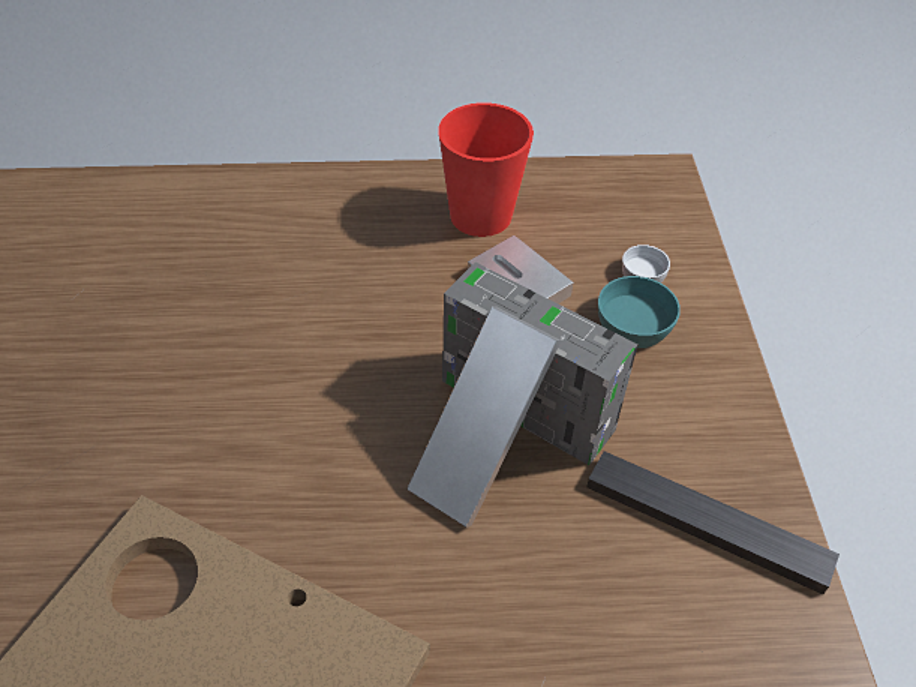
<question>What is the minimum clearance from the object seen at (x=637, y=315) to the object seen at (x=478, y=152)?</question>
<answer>10.1cm</answer>
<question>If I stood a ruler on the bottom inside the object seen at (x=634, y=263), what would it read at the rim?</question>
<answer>1.1cm</answer>
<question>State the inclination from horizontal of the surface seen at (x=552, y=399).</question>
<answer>90 degrees</answer>
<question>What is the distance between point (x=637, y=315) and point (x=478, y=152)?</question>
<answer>18.2cm</answer>
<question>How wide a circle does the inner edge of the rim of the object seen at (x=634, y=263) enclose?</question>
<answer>3.3cm</answer>
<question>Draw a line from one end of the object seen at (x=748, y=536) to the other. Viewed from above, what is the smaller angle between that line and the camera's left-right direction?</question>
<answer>28 degrees</answer>
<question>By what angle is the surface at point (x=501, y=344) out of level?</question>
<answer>47 degrees</answer>
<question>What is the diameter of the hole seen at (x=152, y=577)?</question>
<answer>5.2cm</answer>
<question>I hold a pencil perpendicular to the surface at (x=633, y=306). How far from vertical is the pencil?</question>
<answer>0 degrees</answer>
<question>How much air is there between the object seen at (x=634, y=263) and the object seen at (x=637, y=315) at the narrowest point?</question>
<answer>0.6cm</answer>
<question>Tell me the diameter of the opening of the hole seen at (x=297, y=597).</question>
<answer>1.1cm</answer>
